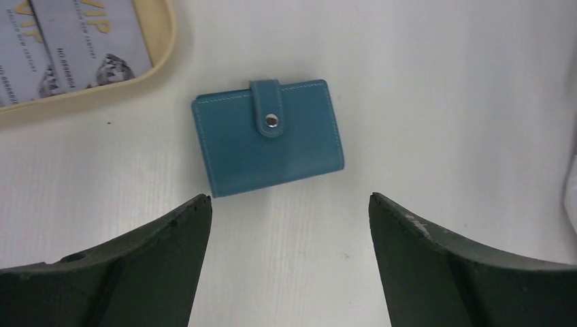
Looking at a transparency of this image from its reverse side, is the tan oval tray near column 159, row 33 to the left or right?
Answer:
right
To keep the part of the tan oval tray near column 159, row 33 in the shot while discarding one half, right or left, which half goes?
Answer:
right
